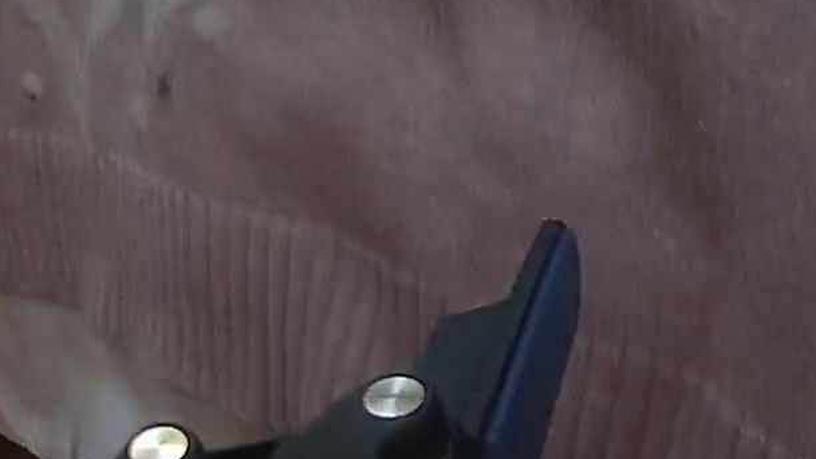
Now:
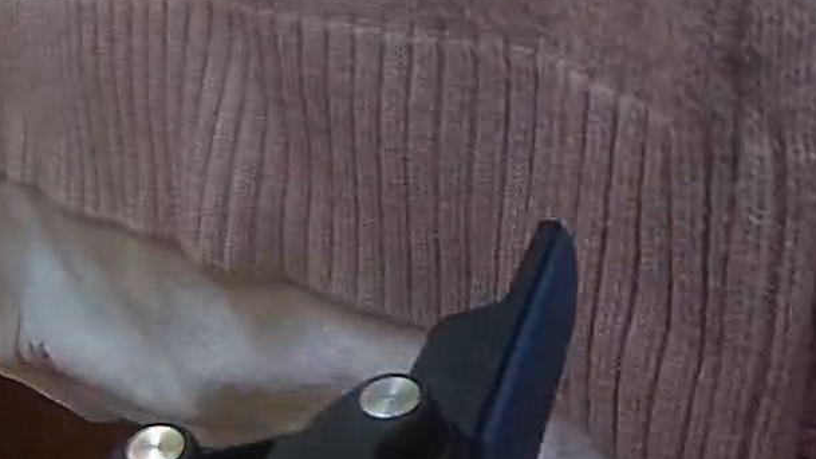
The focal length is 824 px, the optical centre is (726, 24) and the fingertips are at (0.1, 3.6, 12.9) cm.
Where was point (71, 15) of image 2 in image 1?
[178, 205]
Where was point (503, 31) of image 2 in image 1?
[655, 353]
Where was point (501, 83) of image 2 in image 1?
[649, 396]
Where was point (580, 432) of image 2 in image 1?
out of view
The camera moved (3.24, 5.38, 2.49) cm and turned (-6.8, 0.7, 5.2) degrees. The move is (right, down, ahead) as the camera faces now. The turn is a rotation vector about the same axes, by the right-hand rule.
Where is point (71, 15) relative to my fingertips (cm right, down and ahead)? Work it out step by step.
Match in image 1: (178, 205)
Lens distortion: too large to triangulate
Estimated depth ≈ 20.9 cm
Right of the camera ≈ -21.7 cm
Down from the camera ≈ -0.3 cm
From the fingertips = (right, down, depth) - fingertips = (-21.7, -0.3, 20.9) - (0.1, 3.6, 12.9) = (-21.8, -3.9, 8.0) cm
If I closed now, would that point be between the fingertips? no
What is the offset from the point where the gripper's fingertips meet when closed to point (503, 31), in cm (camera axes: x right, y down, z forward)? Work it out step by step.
Match in image 1: (655, 353)
Lens distortion: too large to triangulate
Estimated depth ≈ 15.1 cm
Right of the camera = (x - centre x) · depth / focal length = (503 - 726) · 15.1 / 824 = -4.1 cm
Down from the camera = (y - centre y) · depth / focal length = (31 - 24) · 15.1 / 824 = 0.1 cm
From the fingertips = (right, down, depth) - fingertips = (-4.1, 0.1, 15.1) - (0.1, 3.6, 12.9) = (-4.2, -3.5, 2.2) cm
If I closed now, would that point be between the fingertips? no
